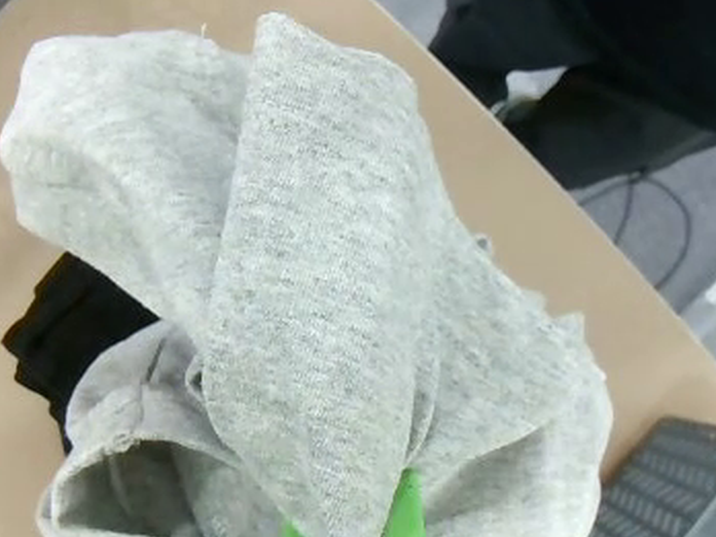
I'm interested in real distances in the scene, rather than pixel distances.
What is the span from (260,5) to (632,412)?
392mm

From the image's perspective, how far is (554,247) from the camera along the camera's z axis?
1.679ft

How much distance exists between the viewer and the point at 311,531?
0.12 meters

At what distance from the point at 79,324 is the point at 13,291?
0.350ft

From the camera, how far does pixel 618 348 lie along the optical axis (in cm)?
51.9

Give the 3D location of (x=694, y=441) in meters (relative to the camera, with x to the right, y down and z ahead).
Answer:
(0.230, 0.116, 0.467)

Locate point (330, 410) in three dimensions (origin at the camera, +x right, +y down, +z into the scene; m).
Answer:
(-0.005, 0.023, 0.118)

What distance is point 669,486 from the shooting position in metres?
0.45

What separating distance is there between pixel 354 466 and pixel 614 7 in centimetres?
52.1

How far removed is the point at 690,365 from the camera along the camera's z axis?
0.53 meters

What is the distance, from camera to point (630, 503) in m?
0.47

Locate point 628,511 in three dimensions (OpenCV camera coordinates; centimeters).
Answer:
(18.5, 16.5, 47.1)

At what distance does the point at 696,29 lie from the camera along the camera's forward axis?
481mm

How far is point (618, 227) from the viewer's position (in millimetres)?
1474

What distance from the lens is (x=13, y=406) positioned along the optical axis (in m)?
0.45
